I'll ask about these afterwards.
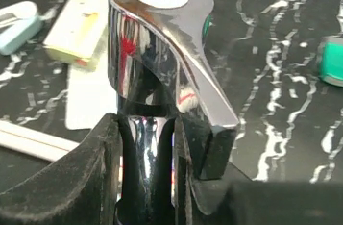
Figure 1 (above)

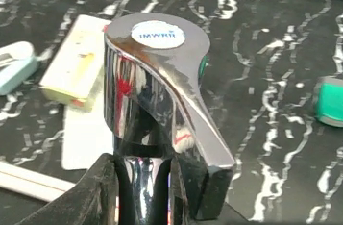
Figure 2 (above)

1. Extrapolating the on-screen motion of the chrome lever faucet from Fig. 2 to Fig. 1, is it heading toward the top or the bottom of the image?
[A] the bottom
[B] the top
B
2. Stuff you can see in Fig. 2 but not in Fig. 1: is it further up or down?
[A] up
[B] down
A
